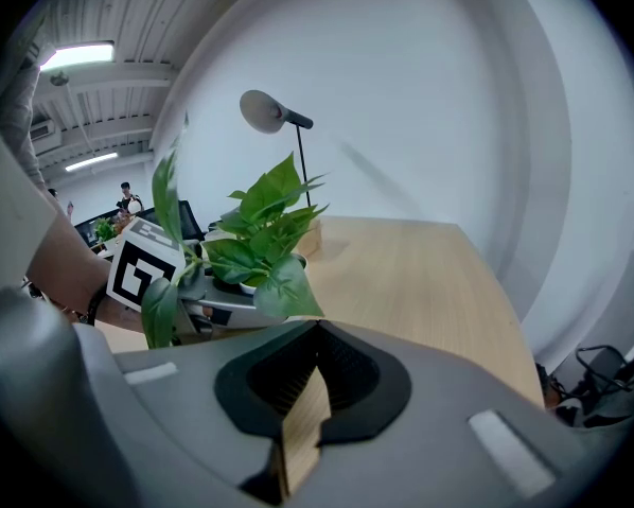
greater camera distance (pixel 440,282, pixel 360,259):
pixel 360,259
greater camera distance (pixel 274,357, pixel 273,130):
pixel 273,130
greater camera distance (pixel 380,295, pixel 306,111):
pixel 306,111
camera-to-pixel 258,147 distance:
88.9 cm
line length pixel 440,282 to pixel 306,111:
91.3 cm
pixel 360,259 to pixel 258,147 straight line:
100.0 cm
